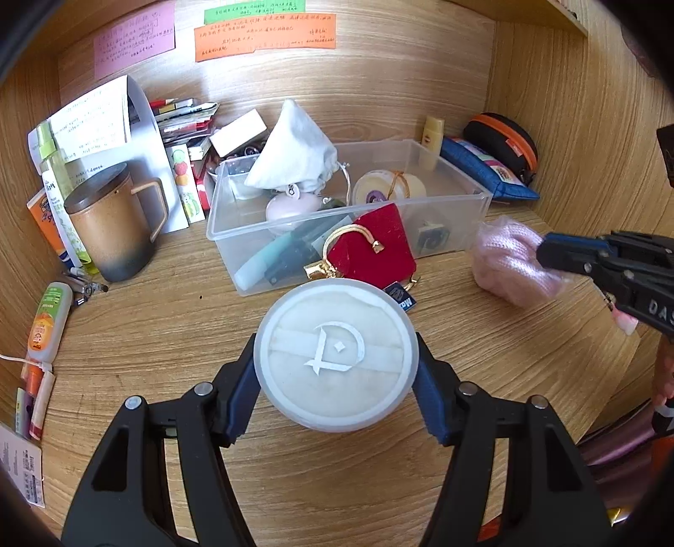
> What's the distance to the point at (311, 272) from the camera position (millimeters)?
193 millimeters
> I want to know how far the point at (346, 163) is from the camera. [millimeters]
308 millimeters
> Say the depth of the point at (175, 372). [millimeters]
164 millimeters
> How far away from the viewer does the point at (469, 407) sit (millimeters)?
66 millimeters
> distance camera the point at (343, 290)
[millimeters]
111 millimeters
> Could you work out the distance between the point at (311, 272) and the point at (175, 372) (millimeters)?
138 millimeters
